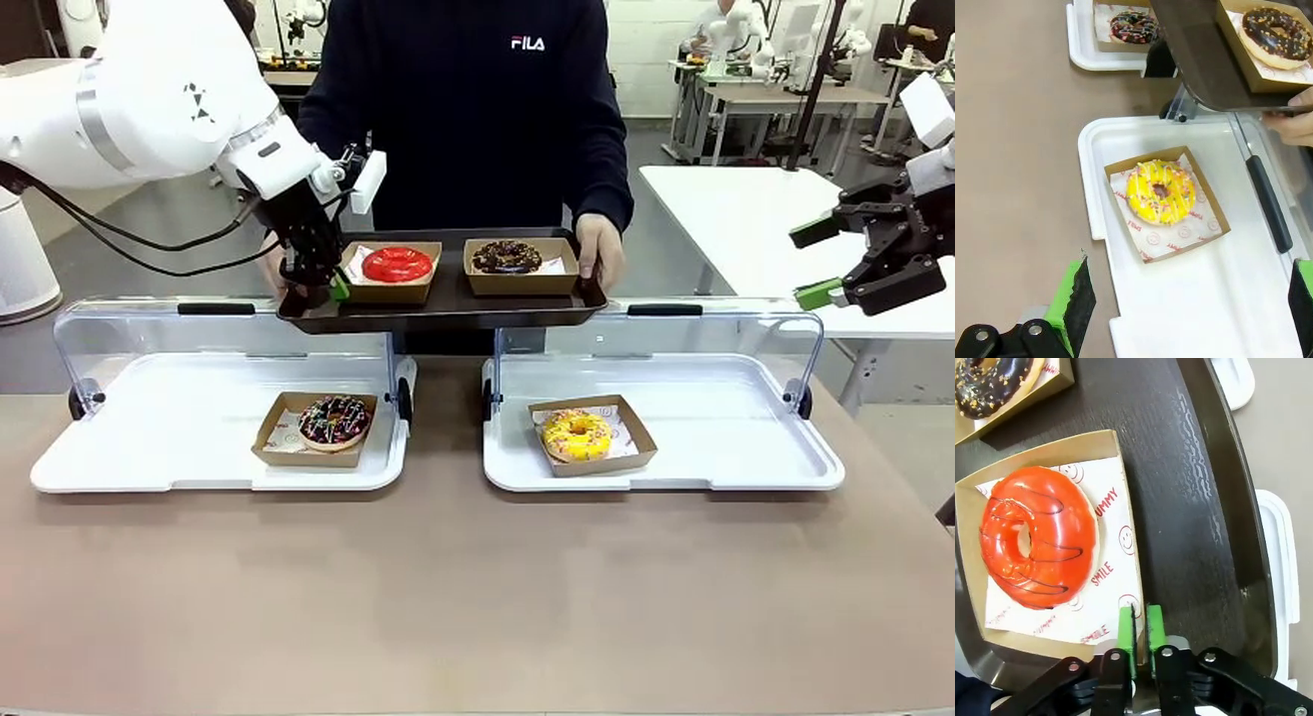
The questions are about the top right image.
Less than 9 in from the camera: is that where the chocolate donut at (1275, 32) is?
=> no
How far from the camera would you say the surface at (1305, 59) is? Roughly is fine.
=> 14 in
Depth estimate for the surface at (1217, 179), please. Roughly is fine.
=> 21 in
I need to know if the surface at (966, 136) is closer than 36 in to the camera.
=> yes
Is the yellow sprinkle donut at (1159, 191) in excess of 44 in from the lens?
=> no
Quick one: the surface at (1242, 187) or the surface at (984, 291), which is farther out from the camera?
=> the surface at (1242, 187)
